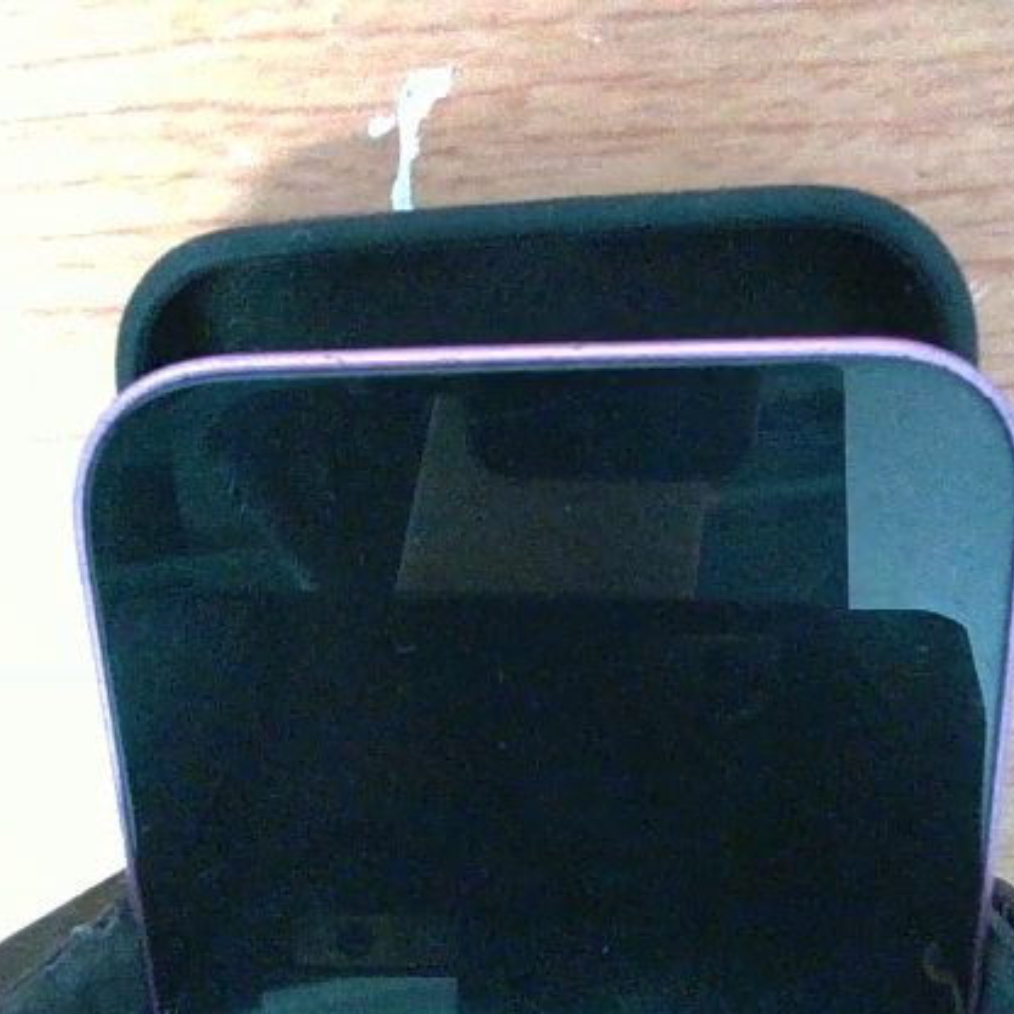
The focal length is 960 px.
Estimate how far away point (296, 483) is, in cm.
7.1
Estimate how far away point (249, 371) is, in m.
0.07
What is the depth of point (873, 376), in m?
0.07
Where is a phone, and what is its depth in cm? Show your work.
Pixel: (554, 683)
Edge pixels: (115, 753), (1000, 753)
Size in pixels = 1000 - 115 = 885 px
Physical size ≈ 7.0 cm
Distance from the camera = focal length × physical size / size in pixels = 960 × 7.0 / 885 = 7.6 cm
